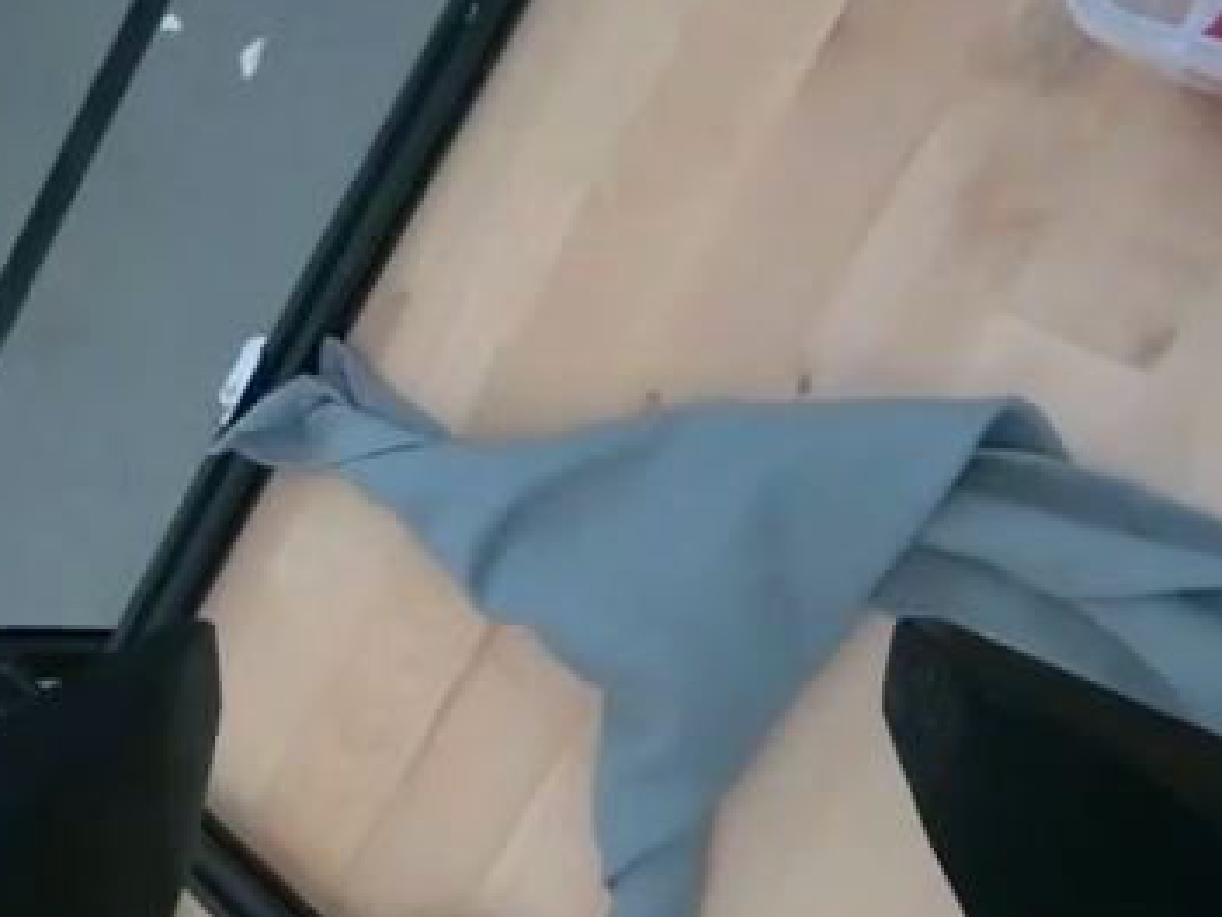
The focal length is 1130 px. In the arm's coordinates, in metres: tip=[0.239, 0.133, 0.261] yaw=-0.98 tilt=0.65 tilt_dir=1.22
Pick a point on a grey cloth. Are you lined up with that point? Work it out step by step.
Grey cloth: pixel (803, 578)
Going straight down, the gripper lands at: (851, 669)
Gap right in the picture ≈ -0.009 m
Gap up in the picture ≈ 0.026 m
Picture right, in the arm's axes = (cos(yaw), sin(yaw)) = (cos(-0.98), sin(-0.98)) = (0.557, -0.830)
Picture up, in the arm's axes = (-sin(yaw), cos(yaw)) = (0.830, 0.557)
Move = gap right × picture right + gap up × picture up = -0.009 × (0.557, -0.830) + 0.026 × (0.830, 0.557) = (0.017, 0.022) m
New position = tip + move = (0.239, 0.133) + (0.017, 0.022) = (0.256, 0.155) m
Distance to move = √(0.017² + 0.022²) = 0.028 m
Lined up (within 0.02 m)? 0.028 ≥ 0.02, so no
